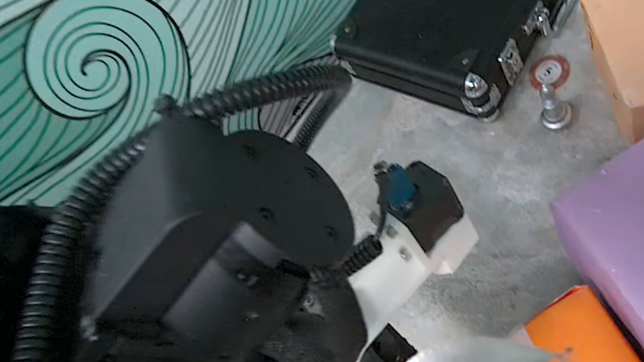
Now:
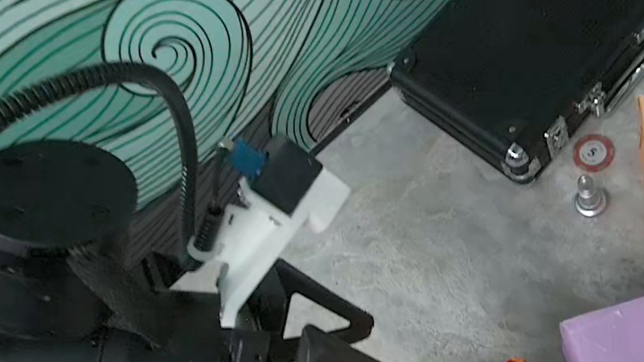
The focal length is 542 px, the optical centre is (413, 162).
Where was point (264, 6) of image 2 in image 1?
[192, 5]
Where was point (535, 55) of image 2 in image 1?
out of view
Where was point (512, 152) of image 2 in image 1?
[470, 82]
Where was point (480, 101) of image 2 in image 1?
[427, 45]
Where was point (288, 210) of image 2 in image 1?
moved
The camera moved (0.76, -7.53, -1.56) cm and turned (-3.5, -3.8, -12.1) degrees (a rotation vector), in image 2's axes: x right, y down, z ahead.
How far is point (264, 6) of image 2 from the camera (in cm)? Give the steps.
Match in image 1: (192, 5)
Lens distortion: small, but non-square pixels can throw off triangulation
Estimated depth ≈ 60.1 cm
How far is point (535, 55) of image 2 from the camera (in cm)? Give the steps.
Match in image 1: out of view, so can't triangulate
Estimated depth ≈ 55.6 cm
